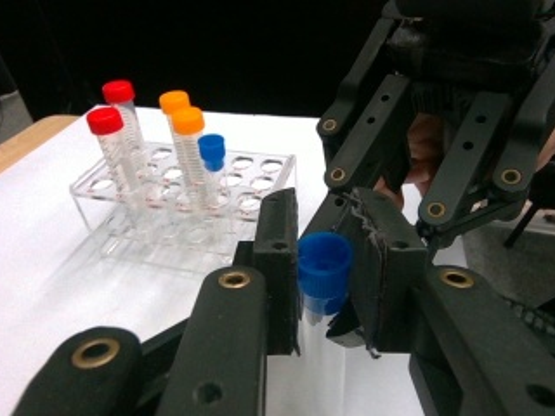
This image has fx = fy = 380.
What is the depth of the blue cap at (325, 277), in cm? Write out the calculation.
Real span ~ 2.1 cm
Edges: (325, 233), (325, 314)
Span in pixels = 314 - 233 = 81 px
Distance from the camera = focal length * real span / span in pixels = 380 * 2.1 / 81 = 9.9 cm
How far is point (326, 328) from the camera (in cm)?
10.1
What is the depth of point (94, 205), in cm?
37.6
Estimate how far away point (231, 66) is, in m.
0.97
